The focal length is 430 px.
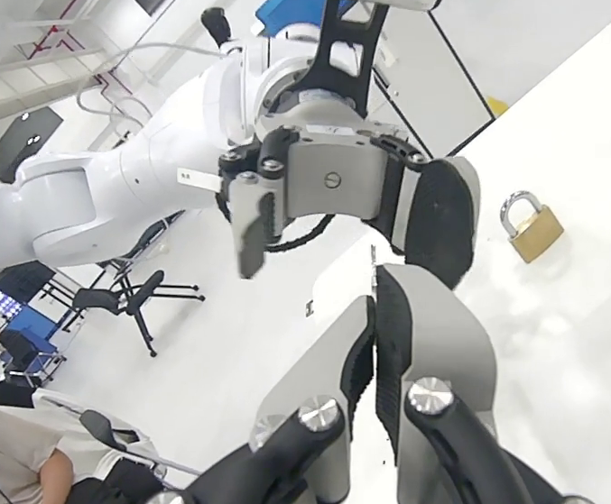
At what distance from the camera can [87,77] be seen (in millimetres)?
5942

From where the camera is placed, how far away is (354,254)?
673 millimetres

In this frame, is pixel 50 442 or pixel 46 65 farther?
pixel 46 65

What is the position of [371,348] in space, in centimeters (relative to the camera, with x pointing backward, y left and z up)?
(-11.1, -1.8, -2.5)

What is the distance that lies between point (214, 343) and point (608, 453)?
10.234 ft

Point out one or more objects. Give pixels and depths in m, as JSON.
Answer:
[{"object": "padlock", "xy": [532, 225], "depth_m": 0.353}]

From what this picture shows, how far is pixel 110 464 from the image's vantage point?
4.253ft

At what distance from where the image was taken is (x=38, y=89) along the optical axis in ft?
18.637

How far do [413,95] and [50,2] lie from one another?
5779 mm

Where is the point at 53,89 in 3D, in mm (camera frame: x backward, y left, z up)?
(-5797, 3116, 2024)

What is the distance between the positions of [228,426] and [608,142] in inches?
87.87

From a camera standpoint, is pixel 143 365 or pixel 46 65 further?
pixel 46 65

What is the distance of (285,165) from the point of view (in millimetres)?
211

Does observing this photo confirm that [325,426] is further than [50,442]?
No

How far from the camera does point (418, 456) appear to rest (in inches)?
3.22

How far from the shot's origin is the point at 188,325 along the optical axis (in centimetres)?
387.2

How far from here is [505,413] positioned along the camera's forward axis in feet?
0.919

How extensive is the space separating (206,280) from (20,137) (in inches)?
143.23
